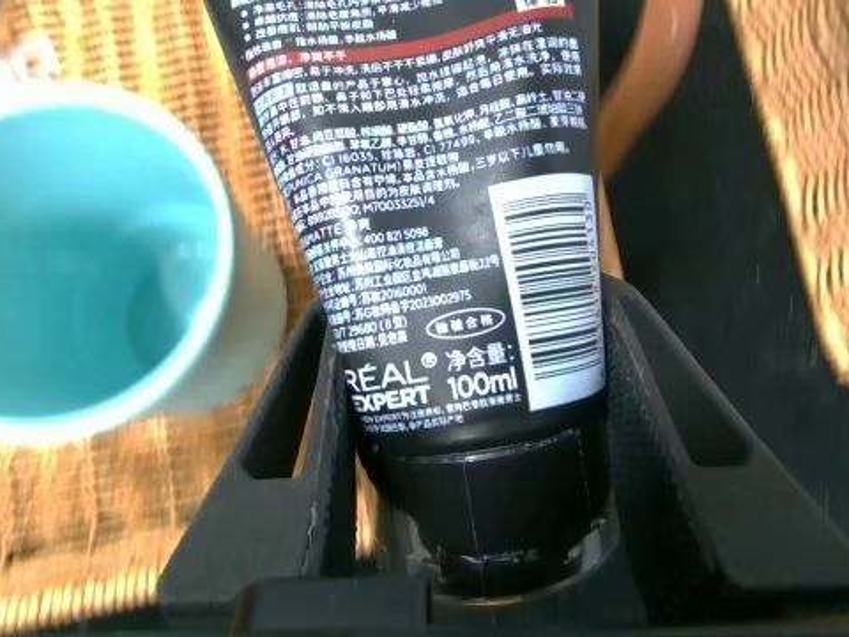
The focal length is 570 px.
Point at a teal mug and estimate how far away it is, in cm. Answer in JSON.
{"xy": [36, 266], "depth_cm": 16.9}
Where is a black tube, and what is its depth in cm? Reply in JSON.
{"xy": [451, 230], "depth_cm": 9.0}
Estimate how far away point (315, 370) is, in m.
0.100
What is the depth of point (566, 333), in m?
0.093
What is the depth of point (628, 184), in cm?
24.6
